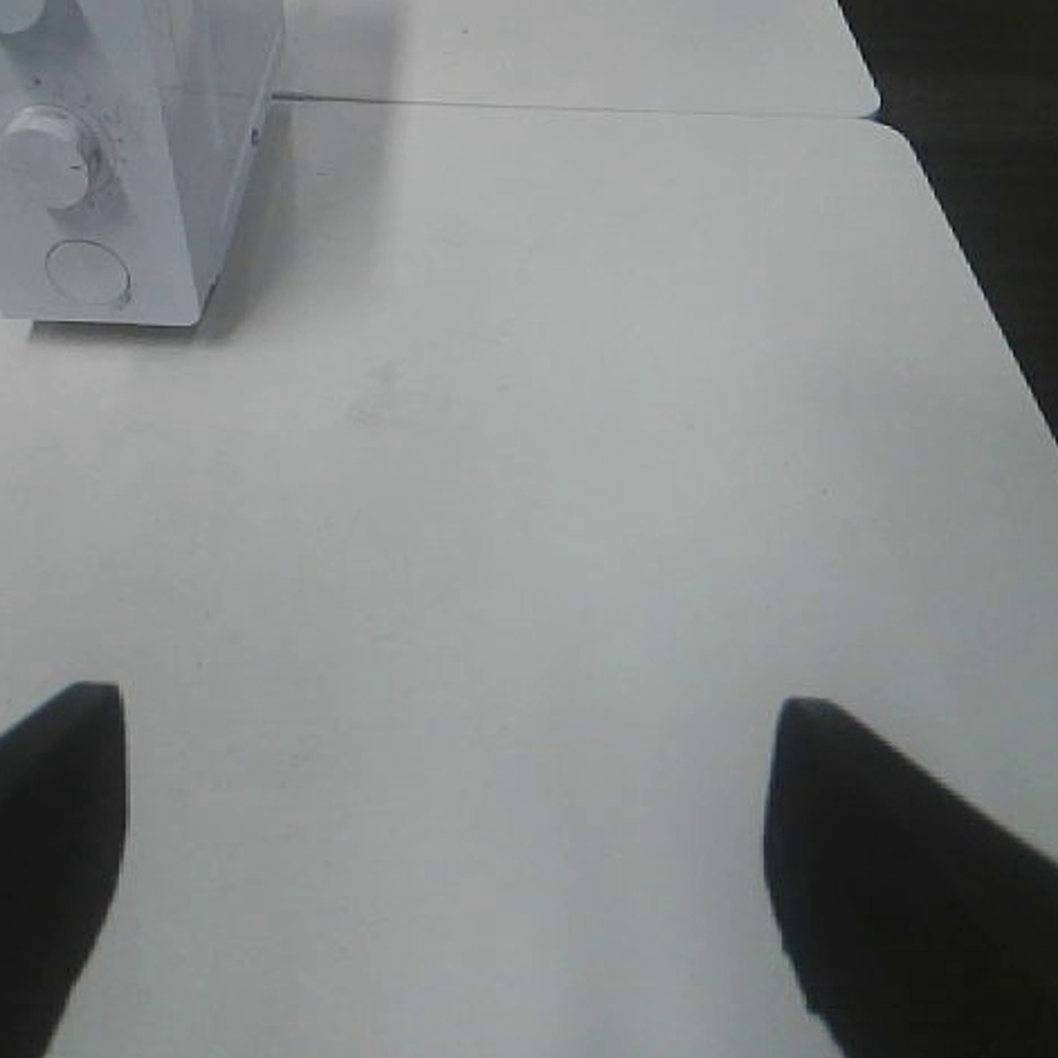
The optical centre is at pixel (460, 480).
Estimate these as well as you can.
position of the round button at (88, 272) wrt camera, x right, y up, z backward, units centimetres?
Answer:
(-16.6, 9.1, -50.3)
